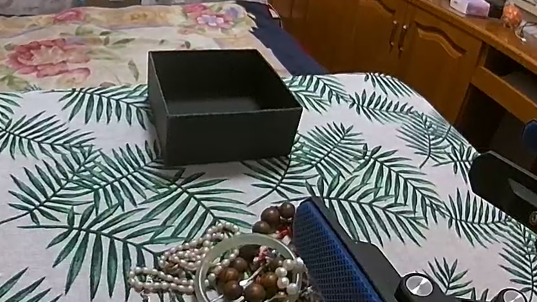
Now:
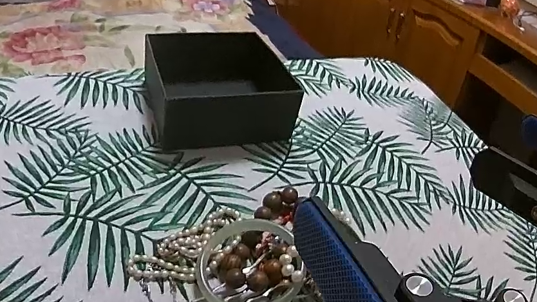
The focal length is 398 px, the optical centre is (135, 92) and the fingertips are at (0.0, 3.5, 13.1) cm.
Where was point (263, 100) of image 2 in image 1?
[262, 117]
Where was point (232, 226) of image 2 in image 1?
[230, 240]
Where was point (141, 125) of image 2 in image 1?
[144, 141]
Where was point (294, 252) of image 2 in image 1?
[290, 264]
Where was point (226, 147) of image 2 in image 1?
[226, 162]
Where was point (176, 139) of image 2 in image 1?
[178, 155]
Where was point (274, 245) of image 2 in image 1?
[271, 258]
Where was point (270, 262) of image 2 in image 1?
[266, 275]
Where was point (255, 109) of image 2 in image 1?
[255, 126]
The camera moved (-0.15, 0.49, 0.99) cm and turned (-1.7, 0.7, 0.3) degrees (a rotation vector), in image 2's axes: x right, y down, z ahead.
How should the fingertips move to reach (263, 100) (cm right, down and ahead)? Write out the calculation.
Match in image 1: (262, 117)
Lens distortion: small
Without the rotation = (262, 117) rotated by (1.7, -0.7, -0.3) degrees = (257, 104)
Parallax in x = 257 - 263 = -6 px, too small to triangulate
Depth ~ 32.8 cm
Right of the camera ~ 10.9 cm
Down from the camera ~ 0.7 cm
Offset = (right, down, depth) - fingertips = (10.9, 0.7, 32.8) - (0.0, 3.5, 13.1) = (10.9, -2.8, 19.7) cm
Would closing now pinch that exact spot? no
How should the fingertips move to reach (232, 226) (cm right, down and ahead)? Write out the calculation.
Match in image 1: (230, 240)
Lens distortion: too large to triangulate
Depth ~ 25.5 cm
Right of the camera ~ 6.6 cm
Down from the camera ~ 9.1 cm
Offset = (right, down, depth) - fingertips = (6.6, 9.1, 25.5) - (0.0, 3.5, 13.1) = (6.6, 5.6, 12.4) cm
Would closing now pinch that exact spot? no
